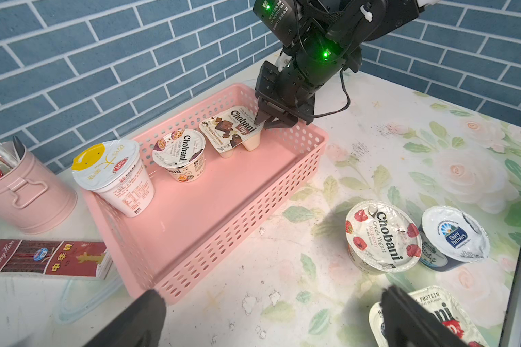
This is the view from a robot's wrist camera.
Query: In this wrist-cam shot, is the basket seen at [242, 222] on the left or the right side of the fingers?
Result: left
Query: What's the approach-axis offset to the chocolate Flip cup seen at [232, 131] from the fingertips (inches)? Round it. Digits only.
Result: 14
Query: If you want to line up with the chocolate Flip cup seen at [232, 131], is it a left or a right move?
Result: left
Query: What distance along the pointing axis separates the jaws from the basket seen at [242, 222] (inches)? Round it. Digits only.
Result: 7
